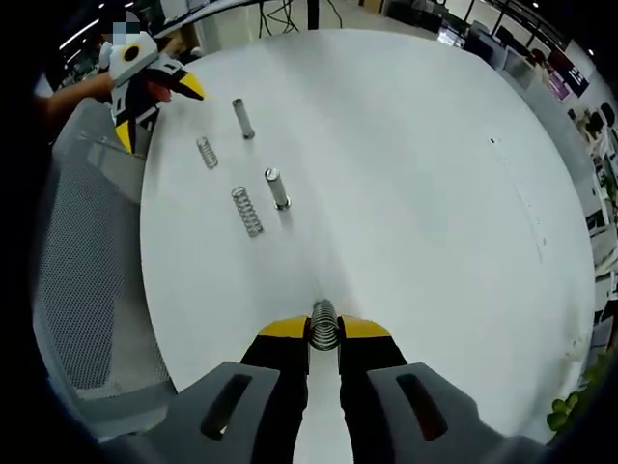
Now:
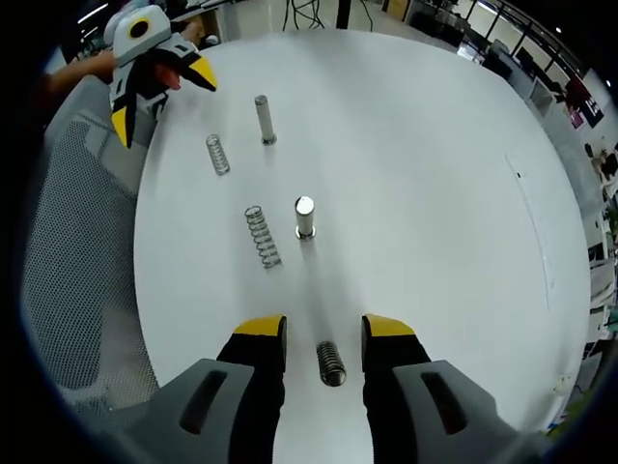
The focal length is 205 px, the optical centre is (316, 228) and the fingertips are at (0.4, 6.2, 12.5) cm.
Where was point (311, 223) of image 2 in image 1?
[284, 193]
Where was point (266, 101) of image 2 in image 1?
[241, 103]
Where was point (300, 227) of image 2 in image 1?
[277, 199]
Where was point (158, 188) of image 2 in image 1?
[159, 187]
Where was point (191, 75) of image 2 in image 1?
[181, 89]
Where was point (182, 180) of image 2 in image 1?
[179, 177]
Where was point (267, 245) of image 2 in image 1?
[252, 217]
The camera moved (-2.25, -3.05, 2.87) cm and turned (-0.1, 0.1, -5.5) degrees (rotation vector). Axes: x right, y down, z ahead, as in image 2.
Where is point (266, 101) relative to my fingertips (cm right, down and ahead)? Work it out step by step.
Match in image 1: (241, 103)
Lens distortion: too large to triangulate
Estimated depth: about 14.8 cm
Right of the camera: about -4.4 cm
Down from the camera: about -10.9 cm
Offset = (right, down, depth) - fingertips = (-4.4, -10.9, 14.8) - (0.4, 6.2, 12.5) = (-4.8, -17.1, 2.3) cm
Is that point where the fingertips would close? no
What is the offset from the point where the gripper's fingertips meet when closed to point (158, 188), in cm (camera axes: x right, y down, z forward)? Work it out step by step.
Match in image 1: (159, 187)
Lens distortion: too large to triangulate
Estimated depth: about 18.3 cm
Right of the camera: about -18.4 cm
Down from the camera: about -4.6 cm
Offset = (right, down, depth) - fingertips = (-18.4, -4.6, 18.3) - (0.4, 6.2, 12.5) = (-18.8, -10.8, 5.8) cm
Is that point where the fingertips would close? no
